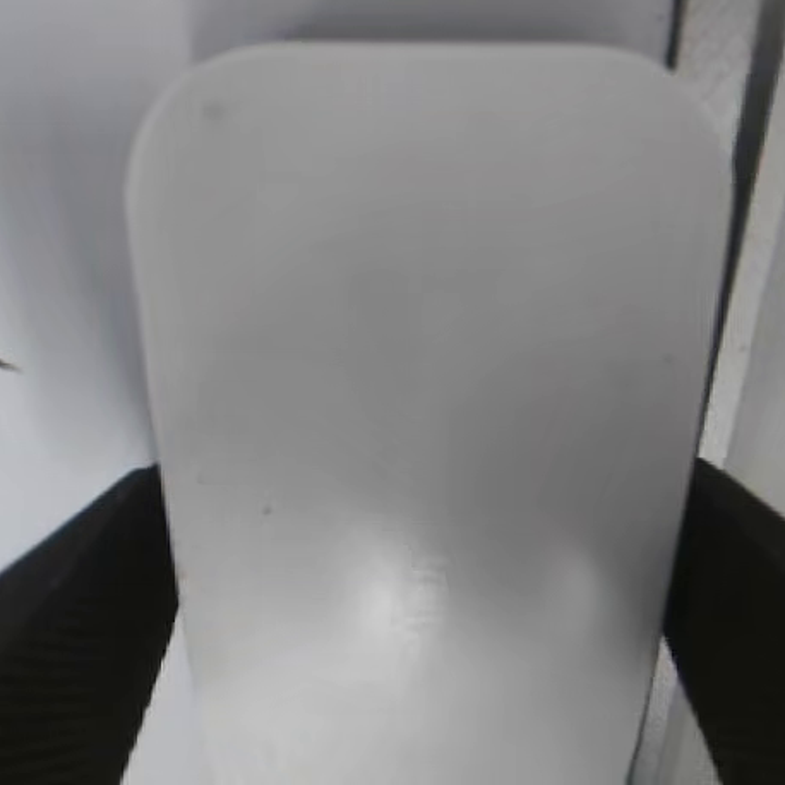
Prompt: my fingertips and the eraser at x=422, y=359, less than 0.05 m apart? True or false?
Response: True

